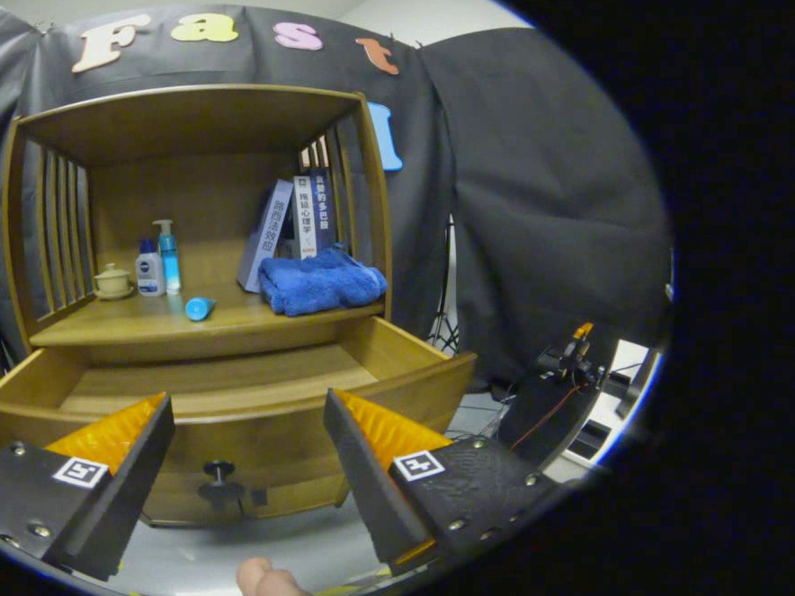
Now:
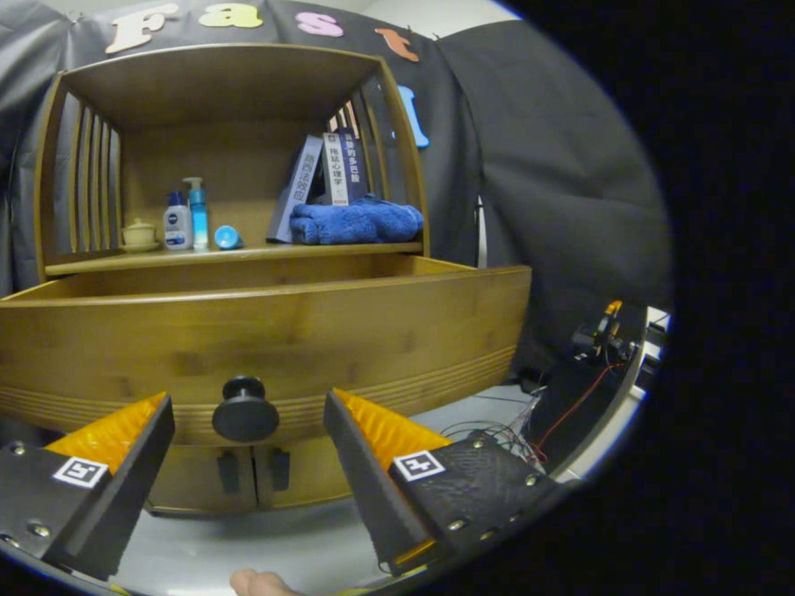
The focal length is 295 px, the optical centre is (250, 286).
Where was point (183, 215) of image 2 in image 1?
[154, 263]
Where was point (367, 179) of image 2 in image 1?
[335, 222]
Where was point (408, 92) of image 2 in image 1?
[384, 111]
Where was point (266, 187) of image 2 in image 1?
[236, 226]
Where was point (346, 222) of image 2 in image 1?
[310, 295]
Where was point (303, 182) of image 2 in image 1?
[272, 232]
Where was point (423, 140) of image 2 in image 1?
[396, 164]
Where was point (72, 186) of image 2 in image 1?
[44, 243]
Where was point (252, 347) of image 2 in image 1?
[226, 455]
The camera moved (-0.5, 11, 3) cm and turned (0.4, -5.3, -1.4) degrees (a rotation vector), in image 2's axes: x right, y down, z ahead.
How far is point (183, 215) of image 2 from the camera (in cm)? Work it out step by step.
Same point in image 1: (154, 263)
Lens distortion: too large to triangulate
Depth ≈ 56.8 cm
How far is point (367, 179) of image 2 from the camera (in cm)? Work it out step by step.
Same point in image 1: (335, 222)
Lens distortion: too large to triangulate
Depth ≈ 50.8 cm
